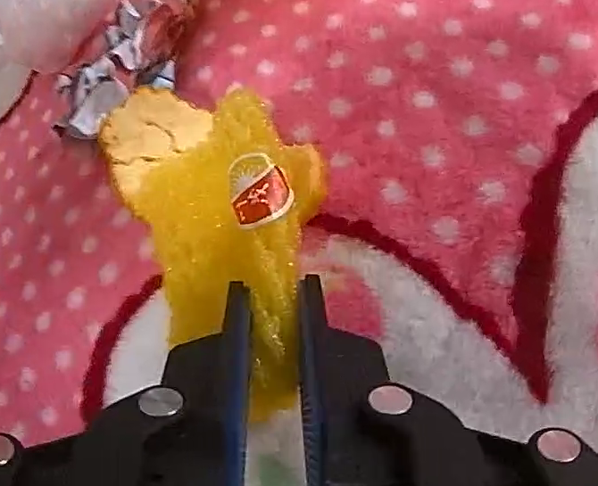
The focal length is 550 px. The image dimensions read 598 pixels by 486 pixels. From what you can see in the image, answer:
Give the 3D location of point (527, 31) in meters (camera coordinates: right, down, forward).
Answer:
(0.073, -0.064, 0.153)

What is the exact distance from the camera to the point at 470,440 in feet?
0.246

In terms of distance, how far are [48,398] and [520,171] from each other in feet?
0.525

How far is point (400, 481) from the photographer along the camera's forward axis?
73 millimetres

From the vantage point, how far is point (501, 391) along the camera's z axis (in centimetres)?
11.6

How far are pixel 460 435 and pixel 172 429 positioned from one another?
4.2 cm

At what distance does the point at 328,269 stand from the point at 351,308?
0.014 m

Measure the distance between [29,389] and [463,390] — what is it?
0.458ft

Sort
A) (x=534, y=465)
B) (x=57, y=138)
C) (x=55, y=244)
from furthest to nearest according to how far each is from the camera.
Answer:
(x=57, y=138) → (x=55, y=244) → (x=534, y=465)

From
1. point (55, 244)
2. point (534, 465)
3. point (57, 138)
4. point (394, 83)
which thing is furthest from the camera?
point (57, 138)

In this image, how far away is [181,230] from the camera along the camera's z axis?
0.140 metres

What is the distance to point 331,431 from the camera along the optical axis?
0.081m

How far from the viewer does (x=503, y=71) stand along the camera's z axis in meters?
0.151

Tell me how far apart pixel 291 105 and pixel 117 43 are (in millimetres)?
70

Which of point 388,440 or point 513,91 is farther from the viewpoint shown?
point 513,91

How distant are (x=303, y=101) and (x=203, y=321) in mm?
84

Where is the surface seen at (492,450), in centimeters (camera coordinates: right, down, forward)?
(3.0, 3.3, 7.8)

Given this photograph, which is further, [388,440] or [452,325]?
[452,325]

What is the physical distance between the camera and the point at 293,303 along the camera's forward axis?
0.404 feet

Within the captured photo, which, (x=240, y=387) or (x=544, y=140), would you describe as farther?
(x=544, y=140)

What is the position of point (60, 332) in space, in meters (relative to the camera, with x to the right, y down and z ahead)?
(-0.081, 0.033, 0.176)

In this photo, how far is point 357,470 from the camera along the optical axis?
0.244ft

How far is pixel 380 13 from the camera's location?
182mm
